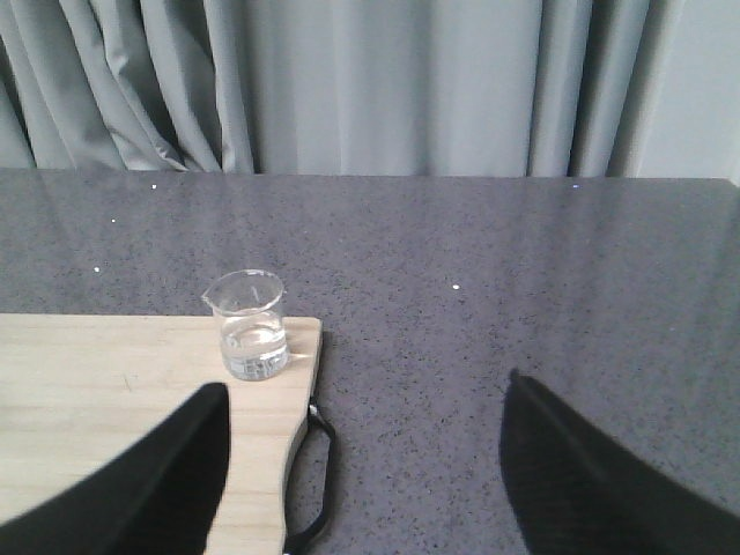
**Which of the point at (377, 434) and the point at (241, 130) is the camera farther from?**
point at (241, 130)

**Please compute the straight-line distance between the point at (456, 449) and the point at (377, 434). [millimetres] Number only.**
51

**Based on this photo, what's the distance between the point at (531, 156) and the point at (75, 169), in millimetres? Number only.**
581

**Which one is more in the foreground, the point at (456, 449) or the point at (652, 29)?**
point at (456, 449)

